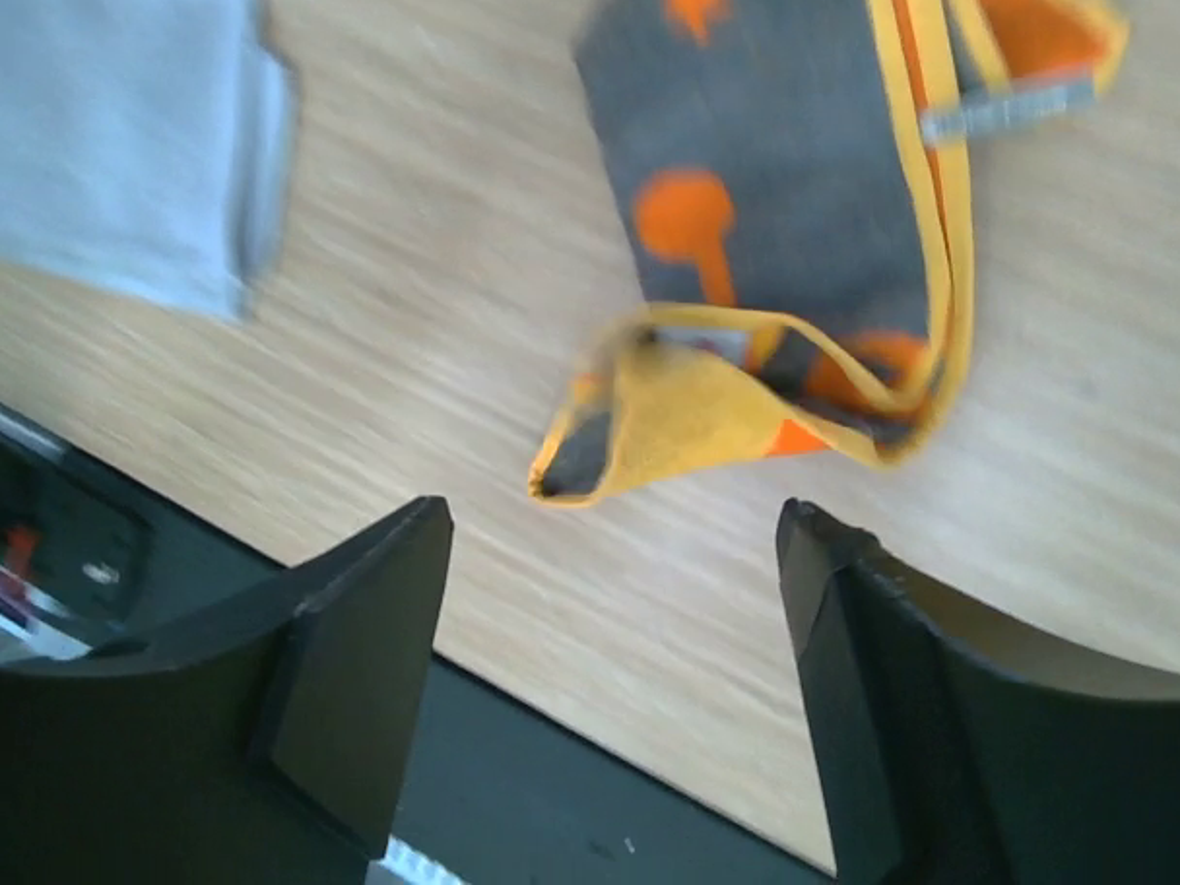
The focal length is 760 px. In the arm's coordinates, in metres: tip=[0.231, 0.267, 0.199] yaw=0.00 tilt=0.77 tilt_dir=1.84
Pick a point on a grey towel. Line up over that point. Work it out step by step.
Grey towel: pixel (136, 129)
Going straight down, the gripper lands at: (706, 419)
Error right in the image ≈ -0.291 m
Error up in the image ≈ 0.127 m
Image right, in the arm's axes = (cos(yaw), sin(yaw)) = (cos(0.00), sin(0.00)) = (1.000, 0.000)
Image up, in the arm's axes = (-sin(yaw), cos(yaw)) = (0.000, 1.000)
Move = error right × image right + error up × image up = -0.291 × (1.000, 0.000) + 0.127 × (0.000, 1.000) = (-0.291, 0.127) m
Target = tip + move = (0.231, 0.267) + (-0.291, 0.127) = (-0.060, 0.394) m
Distance to move = √((-0.291)² + 0.127²) = 0.318 m
Already lined up (within 0.02 m)? 0.318 ≥ 0.02, so no
